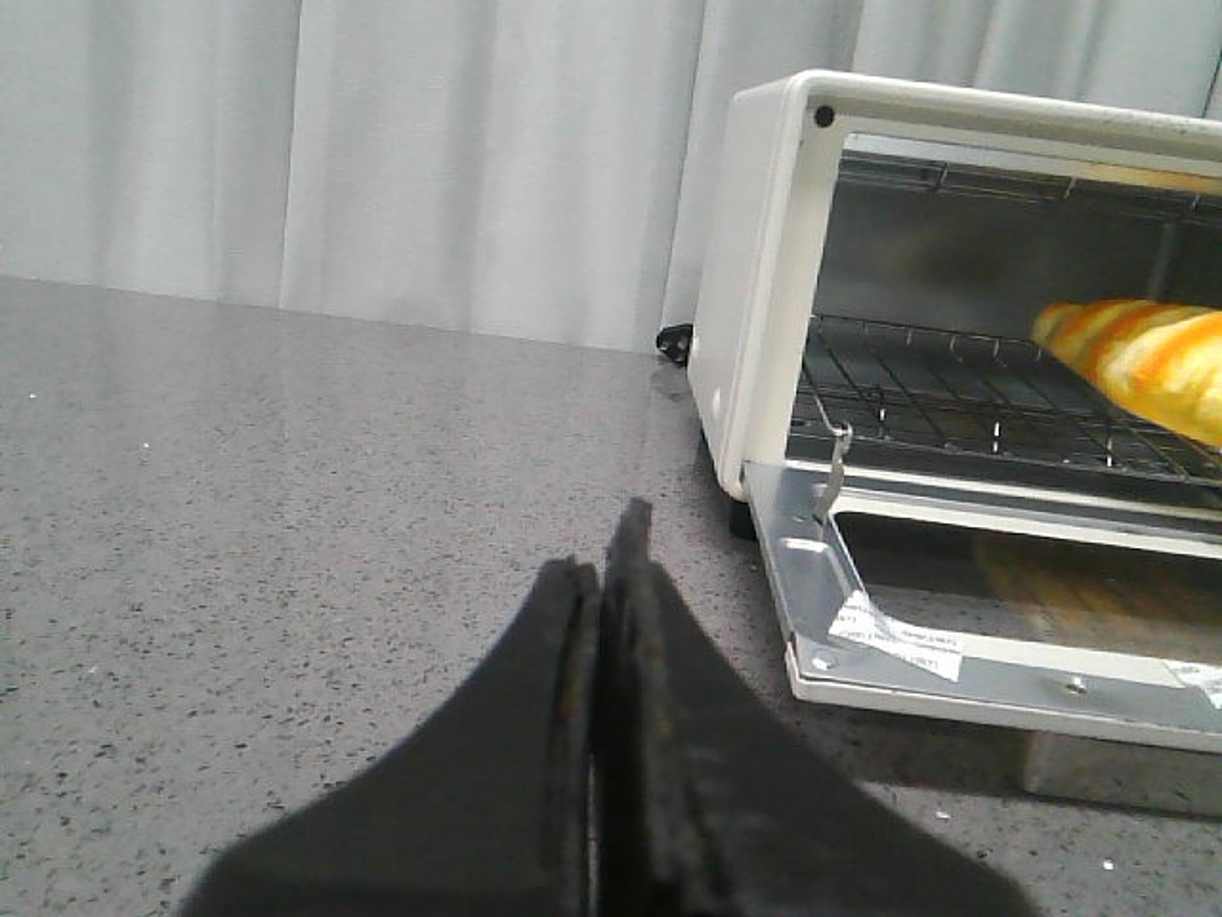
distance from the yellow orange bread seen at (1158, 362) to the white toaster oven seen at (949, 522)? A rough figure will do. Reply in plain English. Best guess: 110 mm.
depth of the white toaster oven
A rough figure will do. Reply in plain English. 379 mm, roughly.
